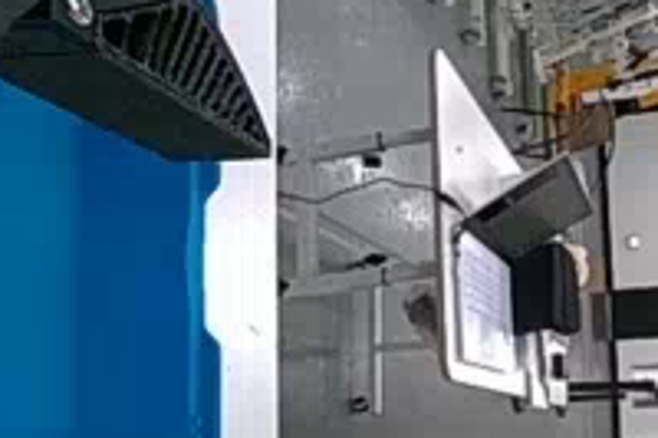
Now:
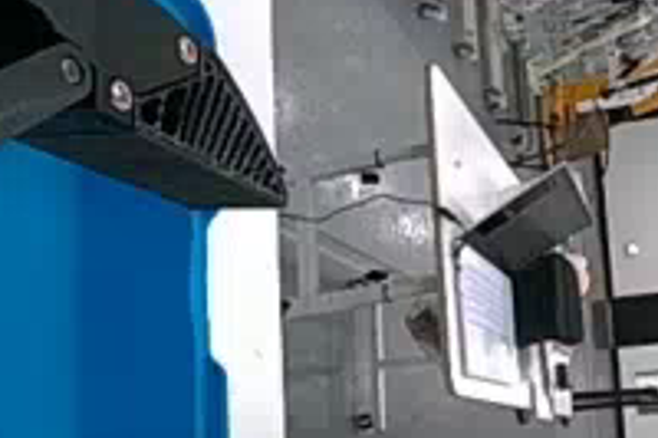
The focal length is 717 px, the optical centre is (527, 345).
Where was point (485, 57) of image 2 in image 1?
[492, 44]
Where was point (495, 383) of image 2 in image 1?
[490, 370]
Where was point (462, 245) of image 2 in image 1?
[461, 231]
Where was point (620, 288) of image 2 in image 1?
[620, 280]
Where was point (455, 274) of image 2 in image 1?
[454, 261]
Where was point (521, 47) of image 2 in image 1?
[528, 35]
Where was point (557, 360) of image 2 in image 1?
[554, 350]
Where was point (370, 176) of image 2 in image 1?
[371, 159]
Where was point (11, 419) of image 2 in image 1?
[6, 385]
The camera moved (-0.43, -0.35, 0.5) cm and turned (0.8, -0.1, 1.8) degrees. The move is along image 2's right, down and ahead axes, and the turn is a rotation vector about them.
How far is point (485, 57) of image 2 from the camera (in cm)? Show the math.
Same point in image 1: (492, 44)
Lens distortion: small
Corrected for the turn = (492, 44) rotated by (-0.8, 0.1, -1.8) degrees = (484, 57)
Disparity in x = 484 - 485 = -1 px, too small to triangulate
Depth ~ 457.7 cm
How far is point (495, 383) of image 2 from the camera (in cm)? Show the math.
Same point in image 1: (490, 370)
Lens distortion: small
Corrected for the turn = (490, 370) rotated by (-0.8, 0.1, -1.8) degrees = (492, 381)
Disparity in x = 492 - 495 = -3 px, too small to triangulate
Depth ~ 142.8 cm
